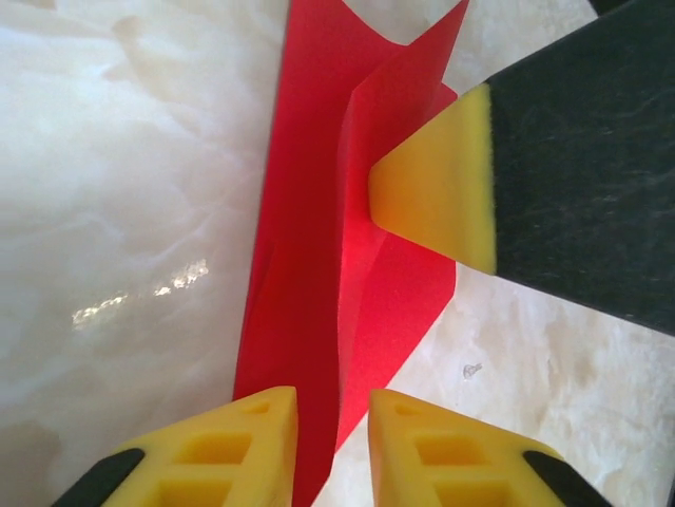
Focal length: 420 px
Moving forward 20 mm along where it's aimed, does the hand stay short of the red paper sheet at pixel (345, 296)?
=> yes
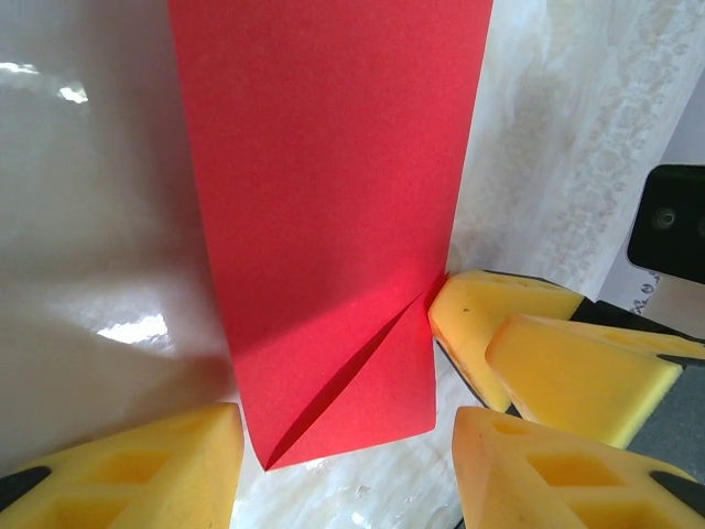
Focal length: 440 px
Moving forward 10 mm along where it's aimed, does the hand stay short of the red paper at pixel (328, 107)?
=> yes
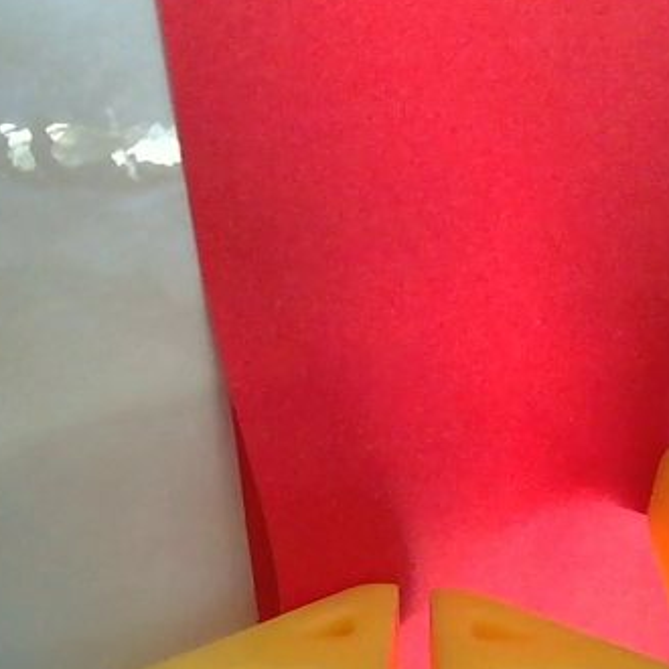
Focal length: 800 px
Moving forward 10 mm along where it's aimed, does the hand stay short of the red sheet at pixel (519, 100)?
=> yes
